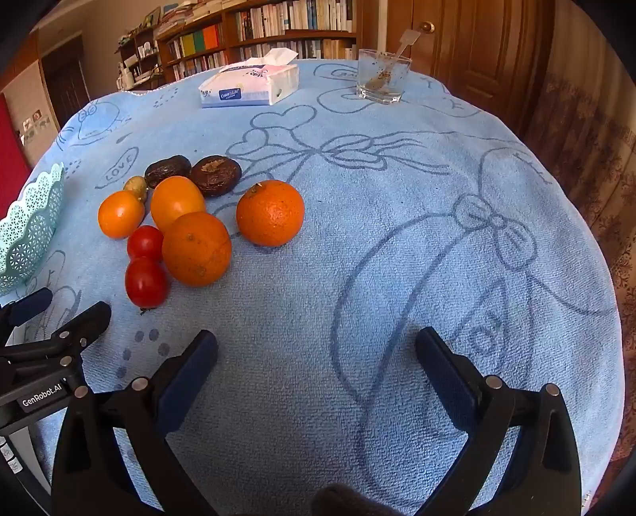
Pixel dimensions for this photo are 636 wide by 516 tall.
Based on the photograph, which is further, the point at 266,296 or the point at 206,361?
the point at 266,296

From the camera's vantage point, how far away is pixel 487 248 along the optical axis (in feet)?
0.43

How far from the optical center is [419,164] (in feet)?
0.61

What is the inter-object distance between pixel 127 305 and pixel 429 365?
17.0cm

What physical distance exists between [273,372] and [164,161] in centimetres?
17.9

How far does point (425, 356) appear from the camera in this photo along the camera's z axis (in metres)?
0.09

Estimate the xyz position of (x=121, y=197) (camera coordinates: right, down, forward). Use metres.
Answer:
(-0.146, -0.048, 0.135)

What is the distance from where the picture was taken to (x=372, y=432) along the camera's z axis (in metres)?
0.08

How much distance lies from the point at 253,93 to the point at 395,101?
0.634ft

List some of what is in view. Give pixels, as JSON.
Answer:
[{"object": "wooden door", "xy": [469, 47]}]

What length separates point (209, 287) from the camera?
0.13 meters

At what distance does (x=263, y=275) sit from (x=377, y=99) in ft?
0.96

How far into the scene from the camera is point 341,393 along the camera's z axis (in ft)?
0.31

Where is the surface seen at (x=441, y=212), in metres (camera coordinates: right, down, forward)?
(0.087, -0.034, 0.153)

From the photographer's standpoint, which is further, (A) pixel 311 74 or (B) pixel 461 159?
(A) pixel 311 74

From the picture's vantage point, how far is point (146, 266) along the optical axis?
0.11 m

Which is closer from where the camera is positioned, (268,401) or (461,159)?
(268,401)

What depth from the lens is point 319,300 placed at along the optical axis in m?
0.12
